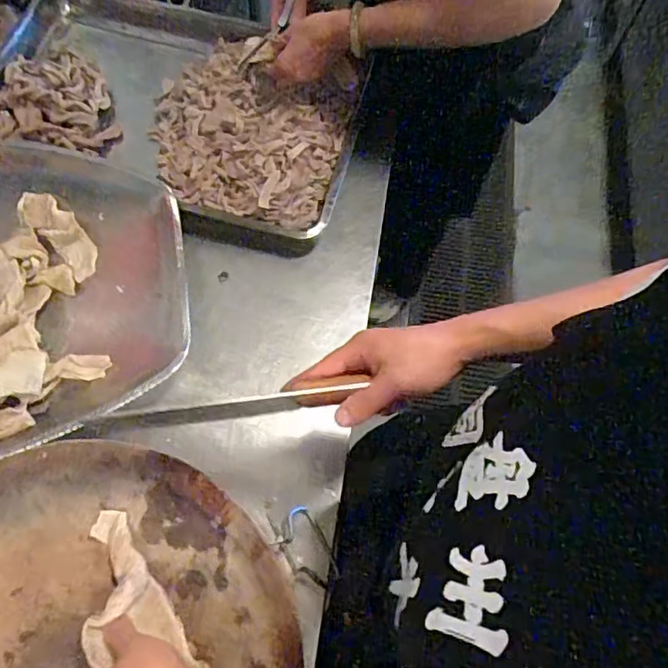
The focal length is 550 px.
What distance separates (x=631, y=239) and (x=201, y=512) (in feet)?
5.417

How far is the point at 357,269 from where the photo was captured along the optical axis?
2.363 ft

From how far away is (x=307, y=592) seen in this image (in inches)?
21.76

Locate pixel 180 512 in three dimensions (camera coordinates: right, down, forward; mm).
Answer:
(-146, 167, 521)

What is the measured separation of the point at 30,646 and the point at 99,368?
273 millimetres

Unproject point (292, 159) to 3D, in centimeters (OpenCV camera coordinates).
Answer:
(-5.8, -23.5, 72.0)

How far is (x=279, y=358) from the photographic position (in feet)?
2.200

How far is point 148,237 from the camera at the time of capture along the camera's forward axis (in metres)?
0.682

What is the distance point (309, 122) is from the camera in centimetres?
73.0

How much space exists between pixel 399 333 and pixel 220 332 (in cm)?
29.7

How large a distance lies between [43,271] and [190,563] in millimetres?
403

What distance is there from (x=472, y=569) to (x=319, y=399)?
20.6 centimetres

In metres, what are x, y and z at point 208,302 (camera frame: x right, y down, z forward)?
(-0.161, -0.041, 0.685)

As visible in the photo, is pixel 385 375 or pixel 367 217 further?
pixel 367 217

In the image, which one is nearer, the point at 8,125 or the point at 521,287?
the point at 8,125

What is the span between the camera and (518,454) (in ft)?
0.893

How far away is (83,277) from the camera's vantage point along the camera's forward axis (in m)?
0.676

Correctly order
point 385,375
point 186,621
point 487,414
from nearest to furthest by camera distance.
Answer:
point 487,414 < point 385,375 < point 186,621

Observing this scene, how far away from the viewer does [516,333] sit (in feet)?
1.422

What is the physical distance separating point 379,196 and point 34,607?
0.608 m

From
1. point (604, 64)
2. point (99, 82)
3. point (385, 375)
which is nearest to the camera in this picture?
point (385, 375)

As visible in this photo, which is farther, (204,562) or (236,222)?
(236,222)

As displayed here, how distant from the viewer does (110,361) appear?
24.75 inches
